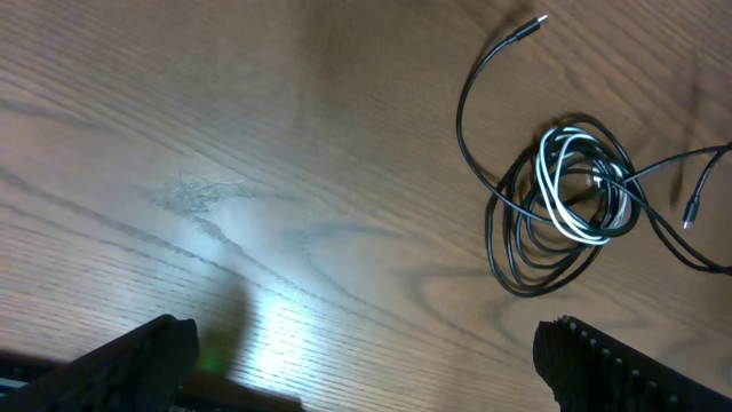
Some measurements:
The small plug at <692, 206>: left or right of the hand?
right
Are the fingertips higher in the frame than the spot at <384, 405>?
yes
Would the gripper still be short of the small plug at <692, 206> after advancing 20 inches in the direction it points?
no
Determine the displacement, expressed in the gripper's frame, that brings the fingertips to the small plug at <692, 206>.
right by 13.0 inches, down by 3.7 inches, forward by 10.5 inches
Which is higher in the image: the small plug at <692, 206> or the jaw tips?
the small plug at <692, 206>
